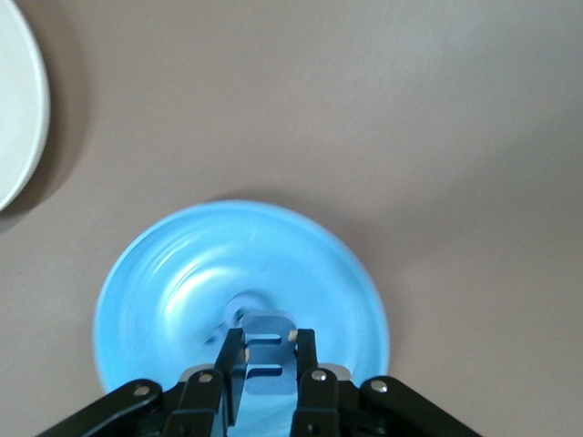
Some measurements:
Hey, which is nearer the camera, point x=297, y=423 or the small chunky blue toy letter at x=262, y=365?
Point x=297, y=423 is the nearer one.

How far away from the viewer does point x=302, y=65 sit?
Approximately 23.4 cm.

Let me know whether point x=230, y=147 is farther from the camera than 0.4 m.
nope

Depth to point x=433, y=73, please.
It's about 22.9 cm away.

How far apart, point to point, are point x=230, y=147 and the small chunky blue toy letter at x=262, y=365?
About 15.0 cm apart.

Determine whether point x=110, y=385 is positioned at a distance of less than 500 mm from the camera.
yep

